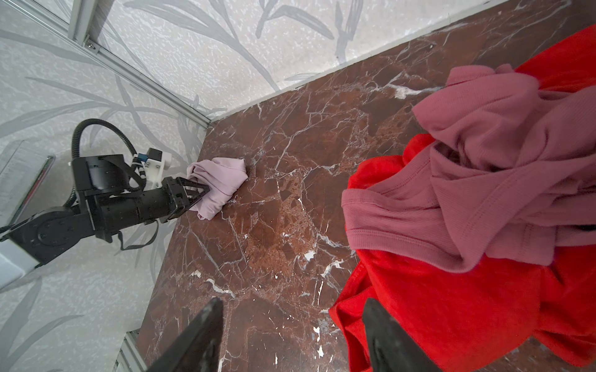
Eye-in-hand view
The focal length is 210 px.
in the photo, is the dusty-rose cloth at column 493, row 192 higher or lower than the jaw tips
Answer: higher
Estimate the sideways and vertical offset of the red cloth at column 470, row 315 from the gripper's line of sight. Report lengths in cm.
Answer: 15.1 centimeters to the right, then 7.9 centimeters down
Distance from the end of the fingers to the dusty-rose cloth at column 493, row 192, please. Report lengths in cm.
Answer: roughly 18.2 centimeters
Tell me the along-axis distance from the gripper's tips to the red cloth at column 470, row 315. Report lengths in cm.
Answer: roughly 4.7 centimeters
